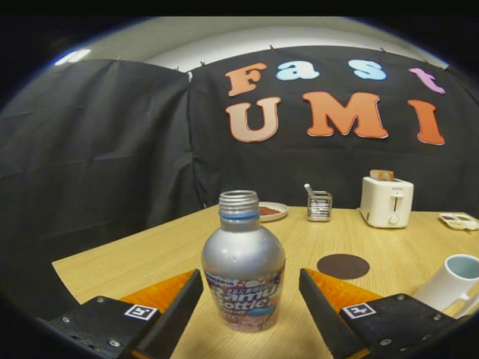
In the real world, how wide is the bottle?

Just about 7.0 cm.

What's the depth of the bottle in this frame?

It's 14.2 cm away.

